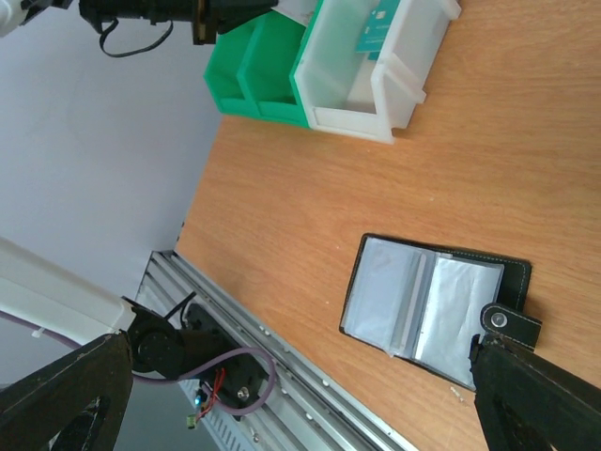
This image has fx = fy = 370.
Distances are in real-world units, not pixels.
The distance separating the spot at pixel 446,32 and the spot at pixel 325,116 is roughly 0.147m.
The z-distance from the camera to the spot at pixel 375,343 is 0.334m.
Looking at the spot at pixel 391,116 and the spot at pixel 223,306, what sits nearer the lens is the spot at pixel 391,116.
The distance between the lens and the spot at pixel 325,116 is 0.407m.
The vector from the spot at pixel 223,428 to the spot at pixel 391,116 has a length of 0.422m.
